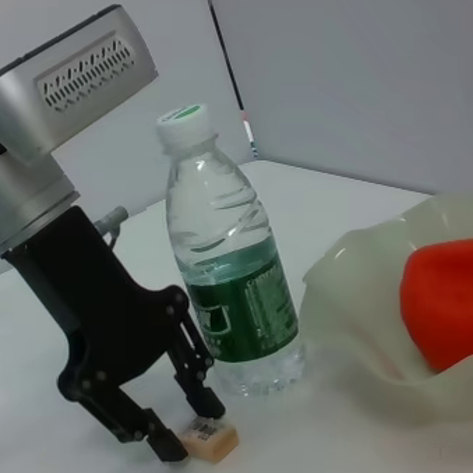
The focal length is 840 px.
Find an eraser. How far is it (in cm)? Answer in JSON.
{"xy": [208, 440], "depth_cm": 47.0}
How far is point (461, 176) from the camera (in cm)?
67.8
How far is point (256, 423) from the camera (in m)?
0.494
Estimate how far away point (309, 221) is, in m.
0.760
